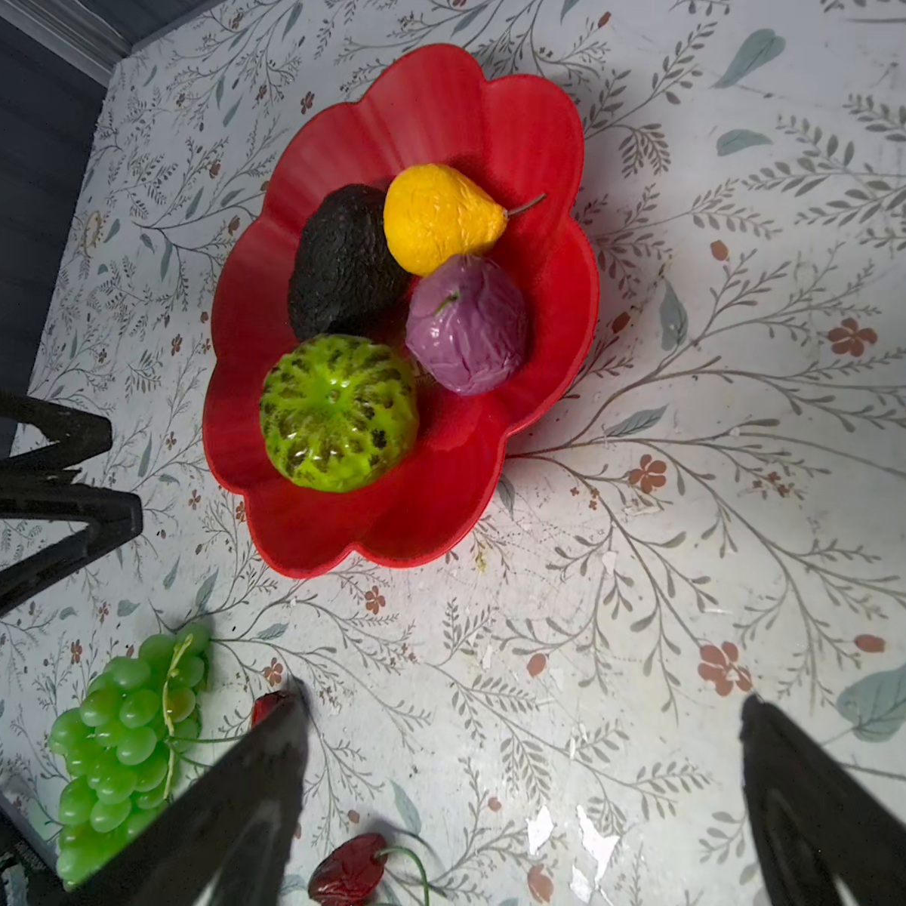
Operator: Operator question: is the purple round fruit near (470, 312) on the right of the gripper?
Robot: no
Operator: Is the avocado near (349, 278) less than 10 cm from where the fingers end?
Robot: no
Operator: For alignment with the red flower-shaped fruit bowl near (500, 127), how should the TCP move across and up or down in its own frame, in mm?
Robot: left by 10; up by 104
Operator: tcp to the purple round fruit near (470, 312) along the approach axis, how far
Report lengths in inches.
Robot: 5.6
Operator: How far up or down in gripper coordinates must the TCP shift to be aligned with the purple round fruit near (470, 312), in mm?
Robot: up by 39
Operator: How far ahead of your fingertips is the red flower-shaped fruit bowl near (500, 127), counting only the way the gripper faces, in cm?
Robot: 22.2
